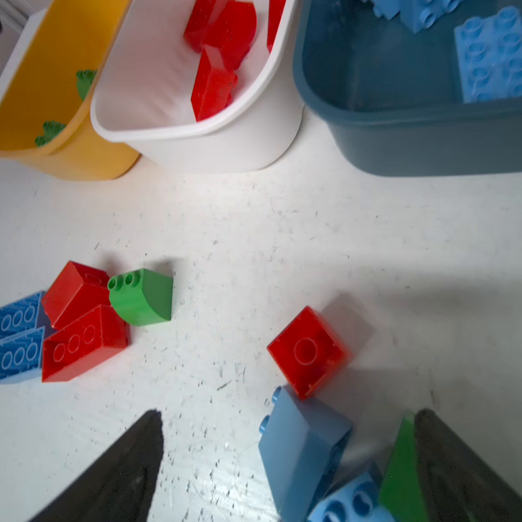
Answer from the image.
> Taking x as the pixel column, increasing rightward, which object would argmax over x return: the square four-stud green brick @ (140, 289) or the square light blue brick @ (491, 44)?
the square light blue brick
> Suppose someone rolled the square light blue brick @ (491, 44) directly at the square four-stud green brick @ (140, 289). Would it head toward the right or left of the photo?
left
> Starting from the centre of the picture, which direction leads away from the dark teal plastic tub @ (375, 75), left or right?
left
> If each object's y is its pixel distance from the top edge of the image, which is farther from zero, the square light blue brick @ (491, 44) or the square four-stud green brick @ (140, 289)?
the square four-stud green brick
